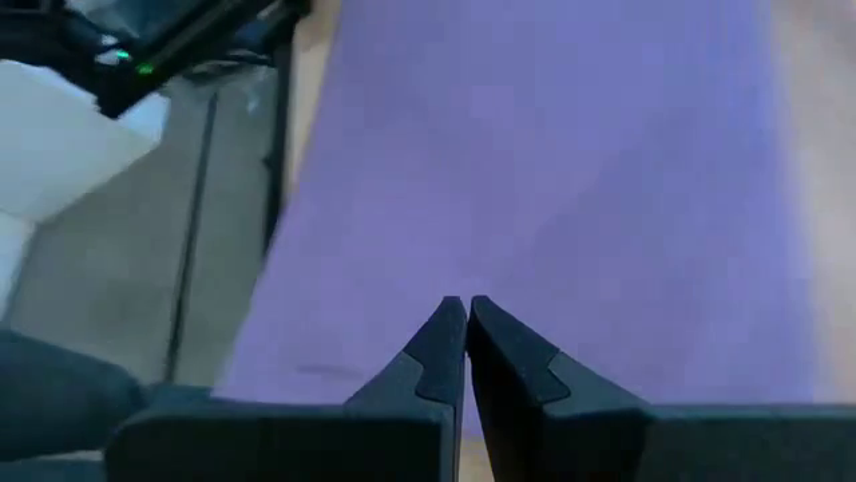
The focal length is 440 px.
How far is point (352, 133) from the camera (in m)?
0.27
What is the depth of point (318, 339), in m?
0.22
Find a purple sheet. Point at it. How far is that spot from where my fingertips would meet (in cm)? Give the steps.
Where the fingertips would meet: at (470, 316), depth ≈ 10.9 cm
Purple sheet: at (545, 168), depth ≈ 19.0 cm
Ahead = object depth - fingertip depth = 19.0 - 10.9 = 8.1 cm
Right of the fingertips ≈ 4.0 cm
Down from the fingertips ≈ -5.1 cm
Straight-line distance = sqrt(ahead^2 + right^2 + down^2) = sqrt(8.1^2 + 4.0^2 + (-5.1)^2) = 10.4 cm
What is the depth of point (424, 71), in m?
0.26
